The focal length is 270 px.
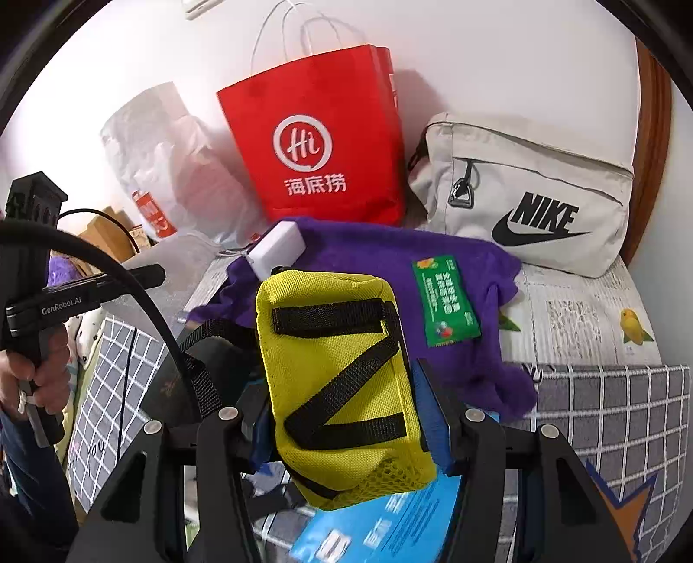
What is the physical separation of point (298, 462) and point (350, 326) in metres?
0.059

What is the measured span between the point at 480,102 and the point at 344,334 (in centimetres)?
43.1

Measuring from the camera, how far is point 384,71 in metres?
0.242

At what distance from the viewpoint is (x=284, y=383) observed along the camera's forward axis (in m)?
0.089

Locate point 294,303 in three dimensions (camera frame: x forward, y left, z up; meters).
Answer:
(0.110, 0.024, -0.004)

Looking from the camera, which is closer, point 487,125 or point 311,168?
point 487,125

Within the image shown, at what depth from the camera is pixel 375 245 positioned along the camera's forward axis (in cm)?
36.6

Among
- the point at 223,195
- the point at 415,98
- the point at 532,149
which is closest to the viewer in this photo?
the point at 532,149

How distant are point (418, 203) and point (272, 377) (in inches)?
16.45

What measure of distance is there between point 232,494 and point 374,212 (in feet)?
1.221

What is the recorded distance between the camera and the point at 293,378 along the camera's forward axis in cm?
9.2

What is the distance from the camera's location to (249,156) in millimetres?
346

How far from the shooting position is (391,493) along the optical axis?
3.35 inches

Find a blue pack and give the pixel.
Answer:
(390, 524)

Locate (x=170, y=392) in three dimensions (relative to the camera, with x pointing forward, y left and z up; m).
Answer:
(0.203, 0.177, -0.095)

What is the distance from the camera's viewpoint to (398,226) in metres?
0.391

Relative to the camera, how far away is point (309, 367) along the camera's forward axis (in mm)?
98

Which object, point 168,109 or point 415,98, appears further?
point 415,98
